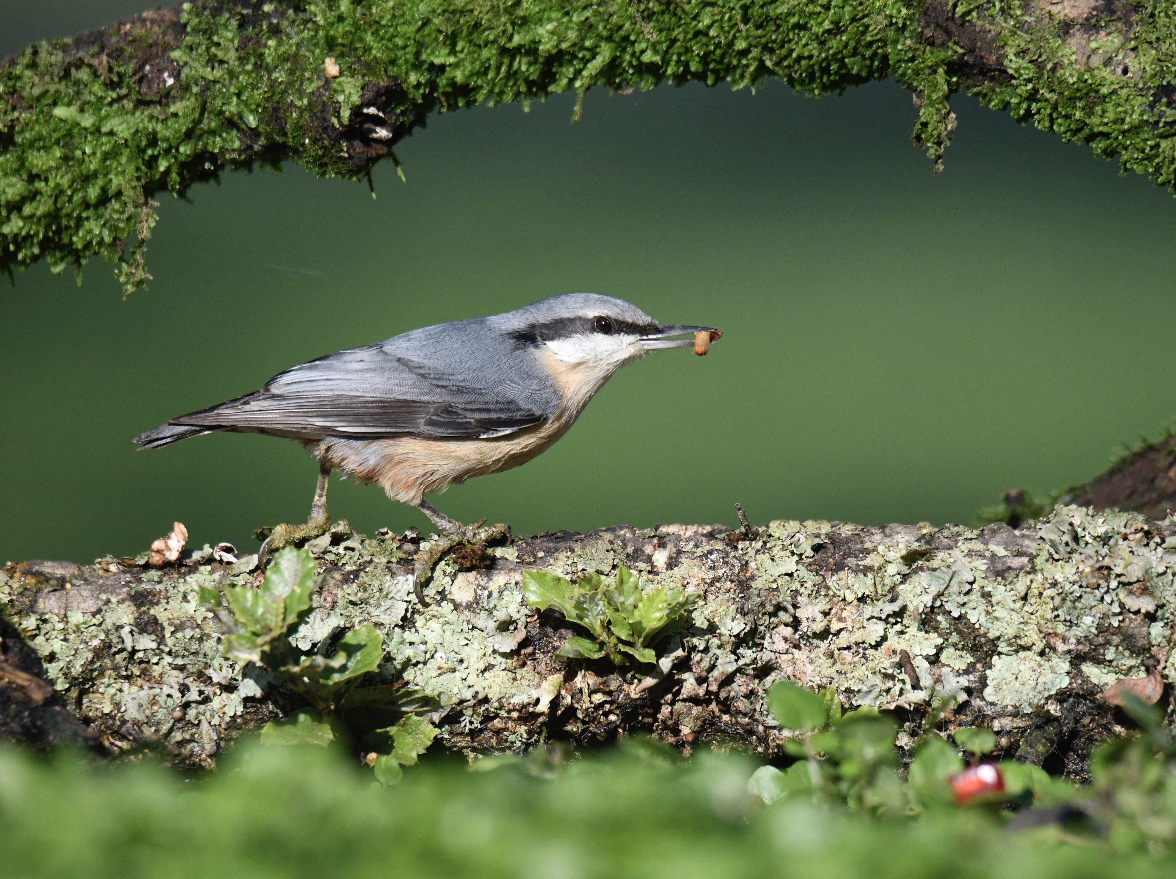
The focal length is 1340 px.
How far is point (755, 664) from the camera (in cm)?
23.3
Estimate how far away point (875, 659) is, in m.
0.232
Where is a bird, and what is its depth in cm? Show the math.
Location: (440, 401)
Edge pixels: (144, 448), (717, 331)
Apparent size = √((717 − 144)² + (448 − 331)²) = 585 px
True size ≈ 13.3 cm
Depth = focal length × true size / apparent size = 1340 × 13.3 / 585 = 30.5 cm
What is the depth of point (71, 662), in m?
0.226
